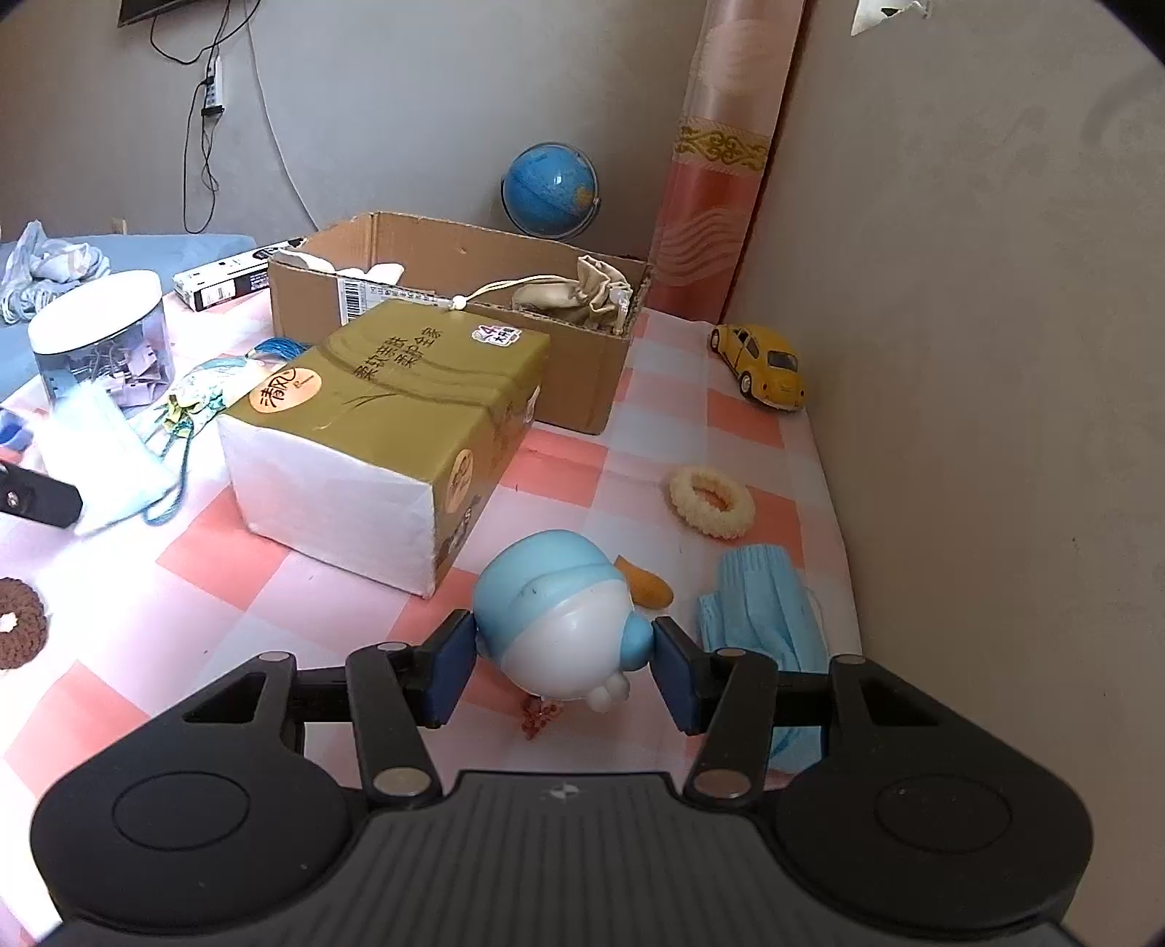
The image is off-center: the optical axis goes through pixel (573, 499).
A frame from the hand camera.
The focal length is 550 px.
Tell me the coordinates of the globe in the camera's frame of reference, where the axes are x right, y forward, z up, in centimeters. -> (-3.5, 95.1, 61.7)
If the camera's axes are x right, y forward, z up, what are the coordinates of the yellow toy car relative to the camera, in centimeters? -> (14.3, 36.9, 9.8)
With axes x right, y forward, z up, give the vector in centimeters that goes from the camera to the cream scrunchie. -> (7.8, 24.4, -1.1)
